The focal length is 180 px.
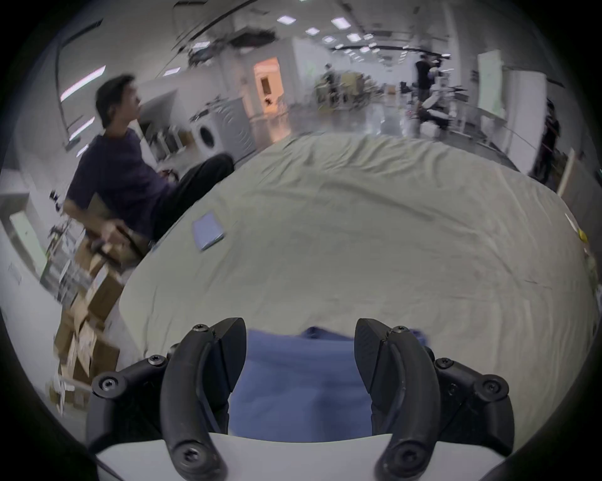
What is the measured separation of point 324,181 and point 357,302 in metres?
0.371

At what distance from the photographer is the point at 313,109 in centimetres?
463.6

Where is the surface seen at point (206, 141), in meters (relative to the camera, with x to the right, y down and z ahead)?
(-1.239, -1.314, 1.899)

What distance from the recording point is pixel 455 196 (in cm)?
37.6

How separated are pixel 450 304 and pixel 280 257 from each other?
0.323 meters

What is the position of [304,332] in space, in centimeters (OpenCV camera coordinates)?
(0.5, 13.7, 24.4)

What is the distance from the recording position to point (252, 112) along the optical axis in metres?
5.662

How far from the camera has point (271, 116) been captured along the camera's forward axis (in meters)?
4.841

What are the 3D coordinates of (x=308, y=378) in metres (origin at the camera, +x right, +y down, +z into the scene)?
(0.010, 0.178, 0.187)

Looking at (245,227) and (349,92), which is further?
(349,92)

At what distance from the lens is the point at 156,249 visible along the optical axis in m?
0.479

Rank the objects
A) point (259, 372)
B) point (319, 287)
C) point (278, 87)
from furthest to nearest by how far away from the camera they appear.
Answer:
point (278, 87) > point (319, 287) > point (259, 372)

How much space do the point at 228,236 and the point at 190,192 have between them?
481 millimetres

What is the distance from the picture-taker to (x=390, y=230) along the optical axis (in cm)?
34.2

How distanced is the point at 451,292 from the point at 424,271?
6.4 cm

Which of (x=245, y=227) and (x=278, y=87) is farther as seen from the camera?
(x=278, y=87)

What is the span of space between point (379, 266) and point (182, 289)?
1.389 feet

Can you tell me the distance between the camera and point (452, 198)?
0.373 meters

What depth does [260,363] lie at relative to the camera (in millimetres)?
203

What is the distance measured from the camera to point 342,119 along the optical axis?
3210 mm

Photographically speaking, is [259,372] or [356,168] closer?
[259,372]

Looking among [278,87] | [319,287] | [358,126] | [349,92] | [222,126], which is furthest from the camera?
[278,87]

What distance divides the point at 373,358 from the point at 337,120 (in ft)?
13.629
